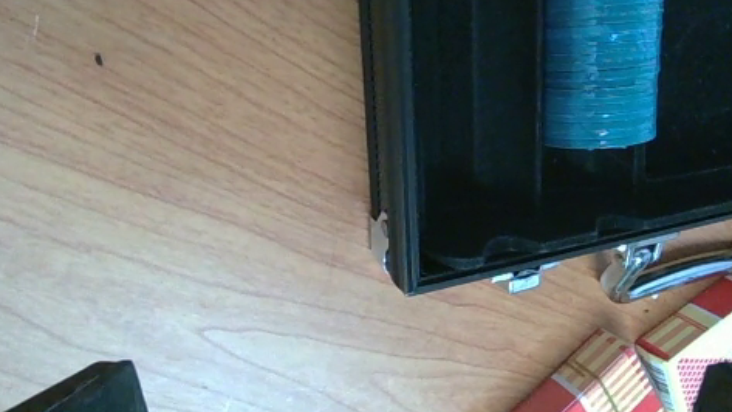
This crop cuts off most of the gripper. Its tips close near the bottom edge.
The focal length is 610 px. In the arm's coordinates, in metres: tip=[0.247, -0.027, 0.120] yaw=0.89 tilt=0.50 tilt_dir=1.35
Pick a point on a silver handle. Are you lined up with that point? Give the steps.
Silver handle: at (629, 279)
Going straight down, the gripper lands at: (266, 224)
Offset right in the image ≈ 0.132 m
Offset up in the image ≈ -0.034 m
Image right, in the arm's axes = (cos(yaw), sin(yaw)) = (cos(0.89), sin(0.89)) = (0.629, 0.777)
Image up, in the arm's axes = (-sin(yaw), cos(yaw)) = (-0.777, 0.629)
Move = offset right × image right + offset up × image up = 0.132 × (0.629, 0.777) + (-0.034) × (-0.777, 0.629) = (0.109, 0.081) m
Goal = tip + move = (0.247, -0.027) + (0.109, 0.081) = (0.356, 0.054) m
Distance to move = √(0.109² + 0.081²) = 0.136 m
Lined up (within 0.02 m)? 0.136 ≥ 0.02, so no
